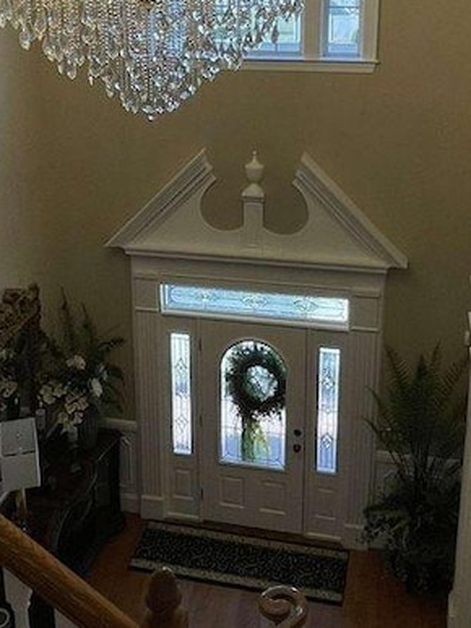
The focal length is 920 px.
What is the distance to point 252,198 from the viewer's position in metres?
6.73

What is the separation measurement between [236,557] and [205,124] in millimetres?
3404

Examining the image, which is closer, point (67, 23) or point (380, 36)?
point (67, 23)

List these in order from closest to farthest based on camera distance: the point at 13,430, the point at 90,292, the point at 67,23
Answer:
1. the point at 67,23
2. the point at 13,430
3. the point at 90,292

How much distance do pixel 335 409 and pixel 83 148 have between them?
111 inches

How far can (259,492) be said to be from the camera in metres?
7.73

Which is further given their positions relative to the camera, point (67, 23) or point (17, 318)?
point (17, 318)

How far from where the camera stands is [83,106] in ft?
22.3

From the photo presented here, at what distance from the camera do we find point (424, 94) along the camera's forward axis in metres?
6.30

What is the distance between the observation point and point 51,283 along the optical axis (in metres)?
7.29

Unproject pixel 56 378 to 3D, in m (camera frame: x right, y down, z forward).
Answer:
(-1.36, 0.48, 7.06)

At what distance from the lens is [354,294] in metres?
6.90

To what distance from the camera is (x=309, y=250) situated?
6.82 meters

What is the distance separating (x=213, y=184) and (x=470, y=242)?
1.91 metres

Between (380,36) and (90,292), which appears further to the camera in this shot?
(90,292)

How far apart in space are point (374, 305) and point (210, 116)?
1853 millimetres

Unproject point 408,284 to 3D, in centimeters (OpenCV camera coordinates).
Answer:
(126, -23, 684)

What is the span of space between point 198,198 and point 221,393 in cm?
162

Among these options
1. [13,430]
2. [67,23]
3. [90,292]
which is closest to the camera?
[67,23]

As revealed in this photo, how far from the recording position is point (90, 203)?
711 cm

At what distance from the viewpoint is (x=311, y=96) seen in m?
6.49

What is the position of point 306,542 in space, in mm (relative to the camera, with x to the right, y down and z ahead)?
(557, 1801, 7693)

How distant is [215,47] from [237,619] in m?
4.55
